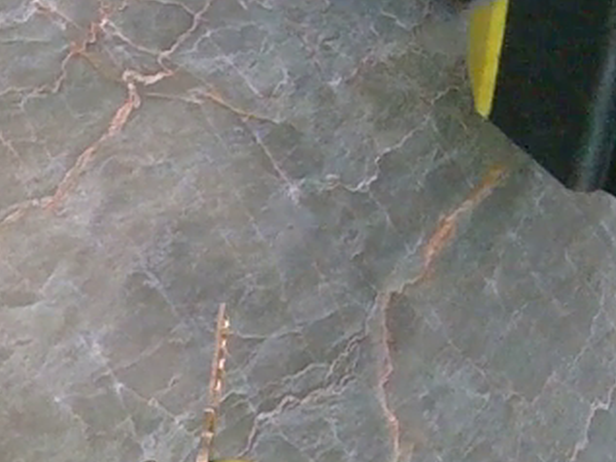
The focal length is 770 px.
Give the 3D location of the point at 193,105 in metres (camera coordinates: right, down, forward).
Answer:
(-0.030, -0.033, 0.199)

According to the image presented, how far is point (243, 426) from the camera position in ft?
0.618

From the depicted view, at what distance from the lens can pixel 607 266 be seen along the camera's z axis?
0.957 feet

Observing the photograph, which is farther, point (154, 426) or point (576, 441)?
point (576, 441)

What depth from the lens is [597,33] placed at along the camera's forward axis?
0.205 metres

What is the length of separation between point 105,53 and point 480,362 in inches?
5.67

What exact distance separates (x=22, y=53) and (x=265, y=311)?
0.290 feet

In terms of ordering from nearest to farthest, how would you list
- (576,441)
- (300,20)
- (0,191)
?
(0,191) → (300,20) → (576,441)

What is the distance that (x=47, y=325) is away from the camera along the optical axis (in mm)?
163

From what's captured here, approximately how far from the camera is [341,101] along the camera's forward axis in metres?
0.231

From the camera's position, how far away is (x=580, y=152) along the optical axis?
0.709 feet

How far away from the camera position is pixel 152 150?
0.188 meters

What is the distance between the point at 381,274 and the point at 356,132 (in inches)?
1.68

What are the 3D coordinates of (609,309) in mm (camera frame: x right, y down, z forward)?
(104, 28, 287)

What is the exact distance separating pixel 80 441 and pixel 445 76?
0.551 ft

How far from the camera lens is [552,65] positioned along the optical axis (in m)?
0.219

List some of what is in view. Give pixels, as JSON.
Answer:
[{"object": "thin pale key", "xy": [212, 389]}]

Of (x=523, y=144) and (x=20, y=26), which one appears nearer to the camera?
(x=20, y=26)
